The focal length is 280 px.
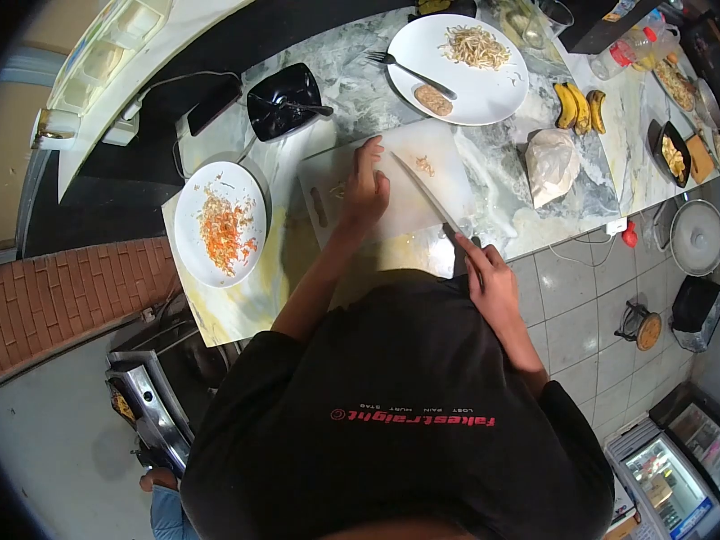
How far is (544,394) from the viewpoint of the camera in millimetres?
305

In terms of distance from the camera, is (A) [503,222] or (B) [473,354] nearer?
(B) [473,354]

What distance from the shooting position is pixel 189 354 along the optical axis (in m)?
1.539

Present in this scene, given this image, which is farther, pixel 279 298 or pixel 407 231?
pixel 279 298

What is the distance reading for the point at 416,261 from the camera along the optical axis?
497 millimetres

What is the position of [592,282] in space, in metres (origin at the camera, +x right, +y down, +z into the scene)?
(1.385, 0.075, 1.218)

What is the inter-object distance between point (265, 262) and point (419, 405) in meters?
0.431

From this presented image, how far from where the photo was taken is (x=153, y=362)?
0.905 metres

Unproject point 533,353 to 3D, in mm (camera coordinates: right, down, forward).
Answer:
(270, 132, 358)

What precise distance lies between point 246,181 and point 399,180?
306 mm

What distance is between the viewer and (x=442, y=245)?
48.3 centimetres

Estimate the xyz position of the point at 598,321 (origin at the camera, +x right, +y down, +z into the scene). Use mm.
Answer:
(1518, 338, 1255)

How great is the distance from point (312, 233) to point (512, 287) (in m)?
0.363

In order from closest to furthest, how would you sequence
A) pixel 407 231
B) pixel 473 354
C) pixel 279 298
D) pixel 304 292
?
pixel 473 354, pixel 304 292, pixel 407 231, pixel 279 298

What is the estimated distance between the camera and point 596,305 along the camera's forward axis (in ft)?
4.060

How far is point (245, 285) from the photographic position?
565mm

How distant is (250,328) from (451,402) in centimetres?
50.1

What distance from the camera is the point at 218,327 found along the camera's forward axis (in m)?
0.608

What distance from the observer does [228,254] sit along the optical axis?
544 mm

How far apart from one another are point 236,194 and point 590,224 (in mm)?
742

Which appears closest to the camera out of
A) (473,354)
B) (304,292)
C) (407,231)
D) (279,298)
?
(473,354)

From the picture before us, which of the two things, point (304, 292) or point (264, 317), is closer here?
point (304, 292)

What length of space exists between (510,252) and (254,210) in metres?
0.502
